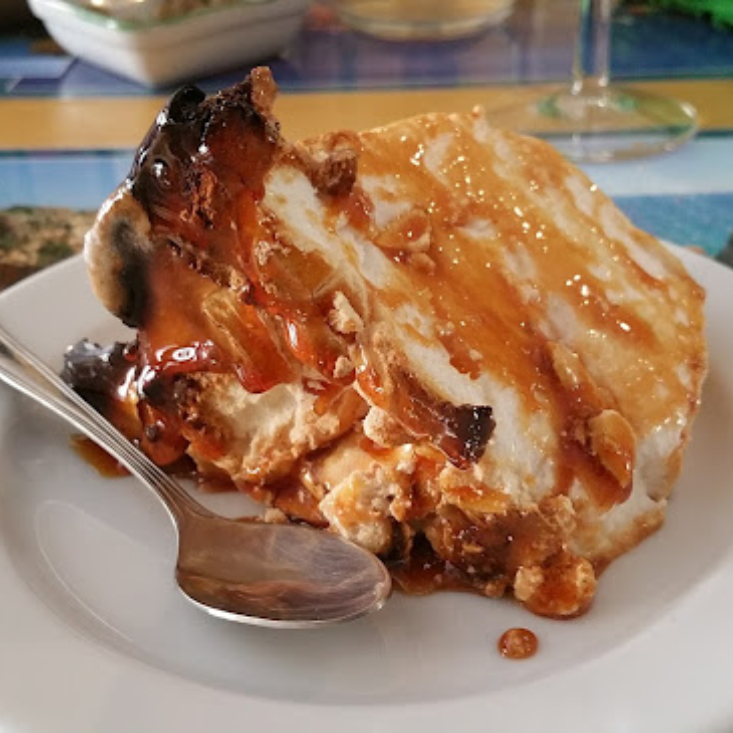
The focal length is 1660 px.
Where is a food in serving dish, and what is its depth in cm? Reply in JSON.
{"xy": [398, 340], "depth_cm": 29.6}
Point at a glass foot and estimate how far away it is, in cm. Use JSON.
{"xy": [603, 123], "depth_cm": 52.7}
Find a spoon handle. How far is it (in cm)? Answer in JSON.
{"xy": [43, 388], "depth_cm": 34.4}
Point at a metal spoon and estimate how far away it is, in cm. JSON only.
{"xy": [203, 537], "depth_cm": 31.3}
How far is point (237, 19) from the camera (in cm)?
55.9
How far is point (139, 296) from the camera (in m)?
0.319
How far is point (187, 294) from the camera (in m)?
0.316
